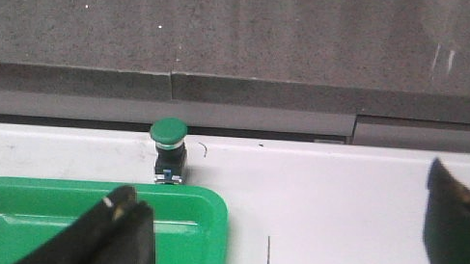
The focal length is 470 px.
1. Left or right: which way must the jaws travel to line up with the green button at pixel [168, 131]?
left
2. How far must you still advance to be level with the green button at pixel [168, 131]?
34.4 cm
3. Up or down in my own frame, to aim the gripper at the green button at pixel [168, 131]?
down
